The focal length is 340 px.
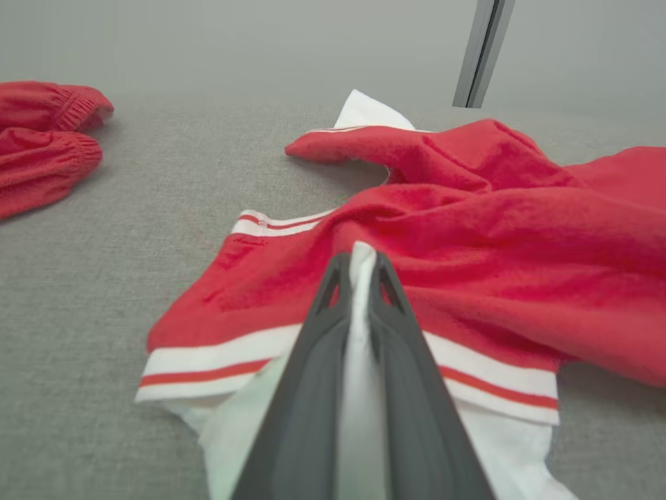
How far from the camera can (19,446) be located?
12.5cm

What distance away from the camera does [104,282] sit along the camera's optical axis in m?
0.172

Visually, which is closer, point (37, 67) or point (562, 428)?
point (562, 428)

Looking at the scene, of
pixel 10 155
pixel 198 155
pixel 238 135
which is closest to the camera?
pixel 10 155

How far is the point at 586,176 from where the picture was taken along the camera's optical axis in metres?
0.231

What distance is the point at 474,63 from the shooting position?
23.49 inches

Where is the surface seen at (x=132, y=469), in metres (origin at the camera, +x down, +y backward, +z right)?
(0.074, -0.121, -0.068)

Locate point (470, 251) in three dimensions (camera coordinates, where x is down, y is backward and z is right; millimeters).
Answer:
(1, -141, 59)

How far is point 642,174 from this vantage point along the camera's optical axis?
0.773 ft

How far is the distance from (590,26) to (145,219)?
76.0 cm

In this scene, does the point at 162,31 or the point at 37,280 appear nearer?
the point at 37,280

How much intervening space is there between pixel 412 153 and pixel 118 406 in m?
0.170

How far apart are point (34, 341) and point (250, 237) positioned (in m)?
0.099

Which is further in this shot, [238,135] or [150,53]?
[150,53]

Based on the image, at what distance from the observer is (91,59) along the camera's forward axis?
2.044ft

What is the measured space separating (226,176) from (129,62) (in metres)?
0.565

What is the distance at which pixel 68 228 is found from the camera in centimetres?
20.0

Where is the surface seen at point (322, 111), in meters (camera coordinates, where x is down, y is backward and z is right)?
(-0.136, -0.333, -0.010)

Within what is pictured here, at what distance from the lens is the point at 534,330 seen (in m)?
0.120

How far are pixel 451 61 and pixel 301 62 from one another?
27.6 centimetres

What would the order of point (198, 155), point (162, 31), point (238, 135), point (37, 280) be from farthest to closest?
point (162, 31), point (238, 135), point (198, 155), point (37, 280)

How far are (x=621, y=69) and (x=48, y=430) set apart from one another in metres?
0.902

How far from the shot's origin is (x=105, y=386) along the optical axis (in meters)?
0.139
